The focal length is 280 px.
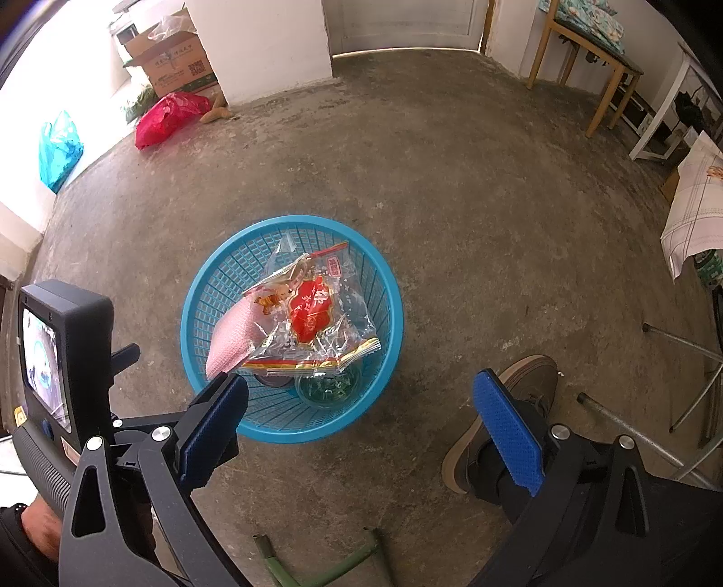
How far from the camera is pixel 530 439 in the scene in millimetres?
64

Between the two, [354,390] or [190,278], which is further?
[190,278]

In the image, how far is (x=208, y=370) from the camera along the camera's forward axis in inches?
10.54

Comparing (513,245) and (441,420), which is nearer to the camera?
(441,420)

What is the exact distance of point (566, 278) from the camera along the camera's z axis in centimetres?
50.0

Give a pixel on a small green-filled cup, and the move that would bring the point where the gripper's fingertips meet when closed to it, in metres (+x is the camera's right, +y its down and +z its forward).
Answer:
(328, 389), offset (-0.034, 0.063, 0.160)

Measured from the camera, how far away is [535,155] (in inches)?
24.78

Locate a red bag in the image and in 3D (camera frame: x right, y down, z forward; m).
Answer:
(167, 118), at (-0.711, -0.670, 0.687)

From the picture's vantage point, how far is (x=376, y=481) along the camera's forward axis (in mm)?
404

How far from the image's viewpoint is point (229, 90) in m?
0.706

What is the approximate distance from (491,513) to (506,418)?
502mm

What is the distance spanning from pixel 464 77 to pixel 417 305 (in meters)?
0.988

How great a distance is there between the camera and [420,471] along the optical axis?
0.405 m

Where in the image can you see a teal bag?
(59, 149)

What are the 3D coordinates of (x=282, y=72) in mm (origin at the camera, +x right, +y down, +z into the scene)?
(-268, -790, 709)

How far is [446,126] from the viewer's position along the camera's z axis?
2.192ft

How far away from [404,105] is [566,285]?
692 millimetres

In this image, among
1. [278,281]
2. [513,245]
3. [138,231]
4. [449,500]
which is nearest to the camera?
[278,281]

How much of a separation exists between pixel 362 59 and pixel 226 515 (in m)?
1.545

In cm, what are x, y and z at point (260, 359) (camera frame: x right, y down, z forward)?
(-8.9, 5.7, 23.9)

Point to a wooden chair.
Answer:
(583, 45)

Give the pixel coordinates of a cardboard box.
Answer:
(172,59)
